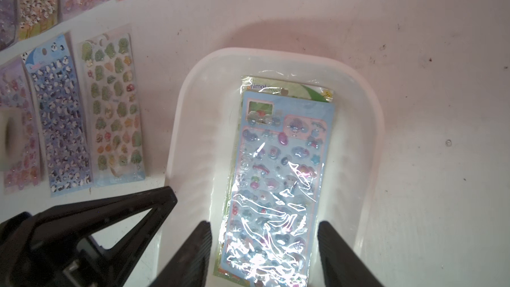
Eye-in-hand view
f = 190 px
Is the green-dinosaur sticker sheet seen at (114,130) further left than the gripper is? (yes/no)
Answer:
Yes.
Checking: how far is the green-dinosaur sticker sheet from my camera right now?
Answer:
Roughly 271 millimetres.
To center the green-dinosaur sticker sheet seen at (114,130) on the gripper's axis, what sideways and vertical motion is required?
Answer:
214 millimetres to the left and 41 millimetres down.
